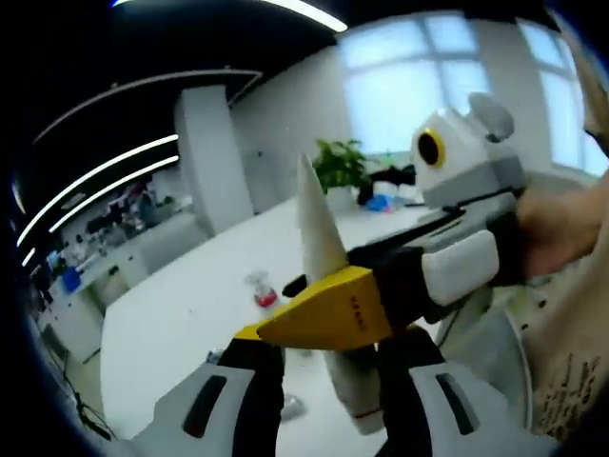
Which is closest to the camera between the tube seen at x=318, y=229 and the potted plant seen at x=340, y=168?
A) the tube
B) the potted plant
A
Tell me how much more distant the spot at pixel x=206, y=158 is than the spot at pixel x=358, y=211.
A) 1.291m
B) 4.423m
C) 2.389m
A
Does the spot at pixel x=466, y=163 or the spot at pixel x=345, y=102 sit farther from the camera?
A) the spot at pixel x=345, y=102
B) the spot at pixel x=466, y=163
A
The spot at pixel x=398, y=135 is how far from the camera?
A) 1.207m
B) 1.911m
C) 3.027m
B
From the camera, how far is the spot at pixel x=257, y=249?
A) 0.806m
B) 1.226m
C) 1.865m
A
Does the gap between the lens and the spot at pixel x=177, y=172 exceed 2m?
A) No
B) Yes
B
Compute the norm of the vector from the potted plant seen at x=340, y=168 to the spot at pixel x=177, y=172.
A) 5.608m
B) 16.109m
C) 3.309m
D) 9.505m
A
